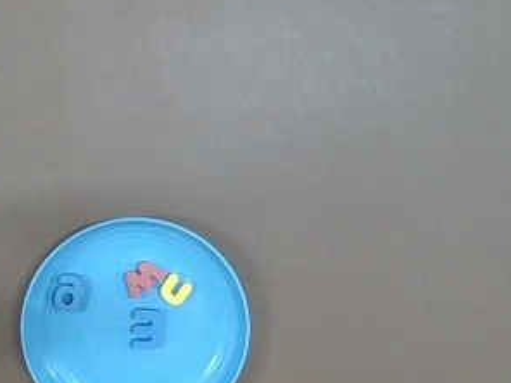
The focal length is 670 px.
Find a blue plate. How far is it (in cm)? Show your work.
Location: (137, 314)
Edge pixels: (21, 327), (249, 327)
Size in pixels = 249 - 21 = 228 px
True size: about 19.7 cm
Distance = focal length * true size / size in pixels = 670 * 19.7 / 228 = 57.9 cm
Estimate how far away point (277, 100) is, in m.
0.58
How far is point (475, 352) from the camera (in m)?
0.61
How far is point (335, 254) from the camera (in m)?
0.59
